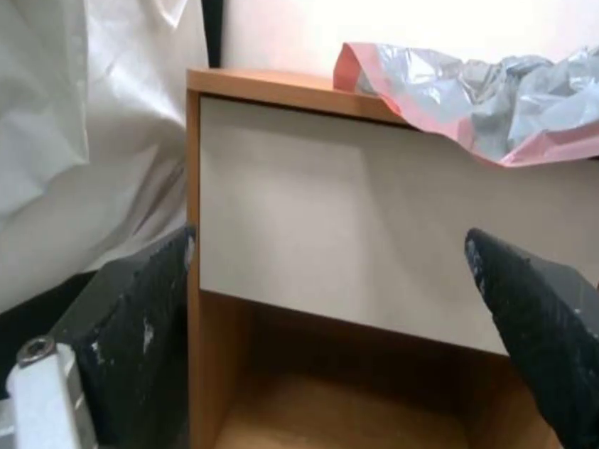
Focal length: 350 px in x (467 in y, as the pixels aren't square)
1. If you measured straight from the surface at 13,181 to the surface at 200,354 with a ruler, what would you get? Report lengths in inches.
10.3
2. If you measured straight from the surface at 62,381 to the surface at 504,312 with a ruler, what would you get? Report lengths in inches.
4.5
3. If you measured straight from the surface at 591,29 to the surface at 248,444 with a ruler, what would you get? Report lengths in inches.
27.1
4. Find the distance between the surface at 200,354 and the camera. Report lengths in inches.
15.2
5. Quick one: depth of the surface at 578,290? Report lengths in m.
0.085
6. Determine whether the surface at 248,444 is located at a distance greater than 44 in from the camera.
No.
